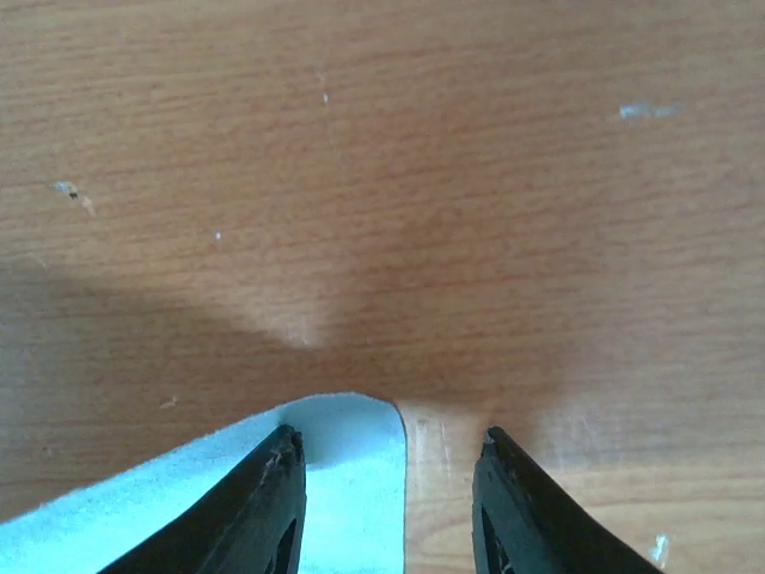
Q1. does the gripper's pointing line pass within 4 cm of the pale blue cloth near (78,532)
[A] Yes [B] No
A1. [B]

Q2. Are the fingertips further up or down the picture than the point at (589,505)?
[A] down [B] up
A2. [B]

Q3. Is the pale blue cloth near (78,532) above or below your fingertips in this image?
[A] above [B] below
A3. [B]

